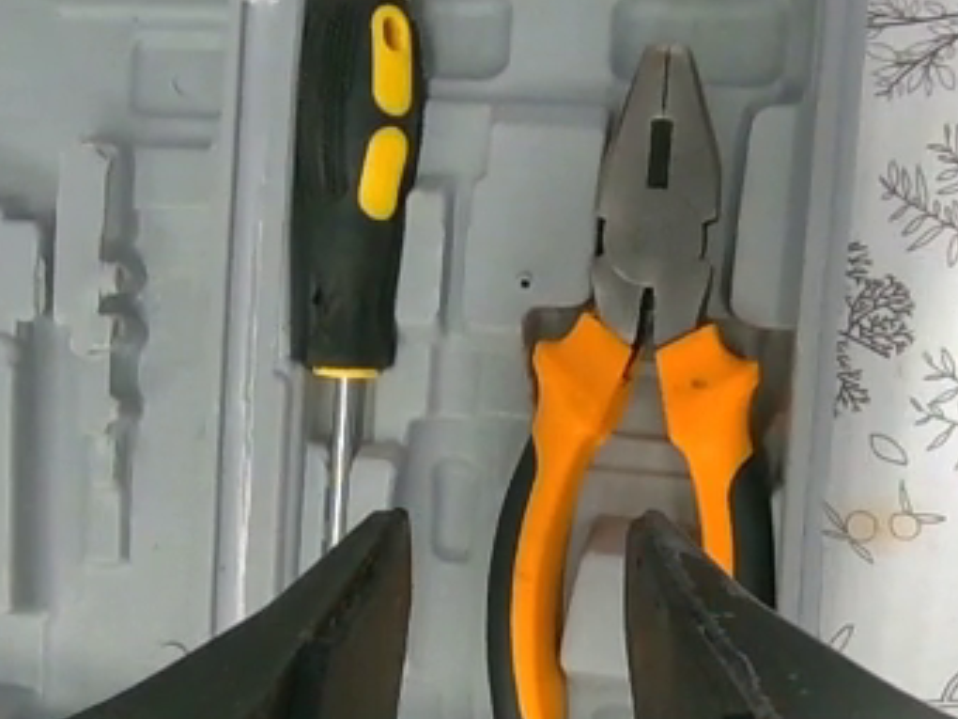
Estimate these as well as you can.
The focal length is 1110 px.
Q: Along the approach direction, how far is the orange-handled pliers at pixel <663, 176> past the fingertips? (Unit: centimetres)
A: approximately 9.2 centimetres
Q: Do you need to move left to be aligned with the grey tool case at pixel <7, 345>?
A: yes
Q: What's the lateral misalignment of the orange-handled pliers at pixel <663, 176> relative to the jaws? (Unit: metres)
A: right by 0.029 metres
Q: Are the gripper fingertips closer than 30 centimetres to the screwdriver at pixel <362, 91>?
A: yes
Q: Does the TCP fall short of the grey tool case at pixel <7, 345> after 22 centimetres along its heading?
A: no
